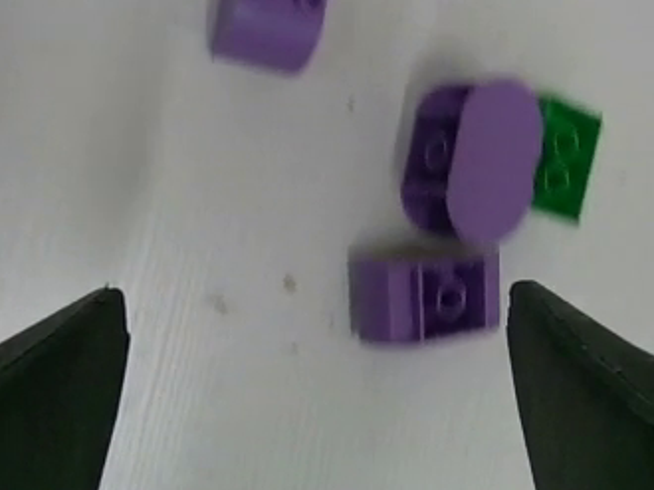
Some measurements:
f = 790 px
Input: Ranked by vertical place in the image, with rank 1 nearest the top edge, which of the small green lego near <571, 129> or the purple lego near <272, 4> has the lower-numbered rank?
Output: The purple lego
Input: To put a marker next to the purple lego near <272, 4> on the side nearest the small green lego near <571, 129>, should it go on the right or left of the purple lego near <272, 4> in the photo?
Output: Right
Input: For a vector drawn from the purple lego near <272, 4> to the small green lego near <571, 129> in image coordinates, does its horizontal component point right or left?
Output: Right
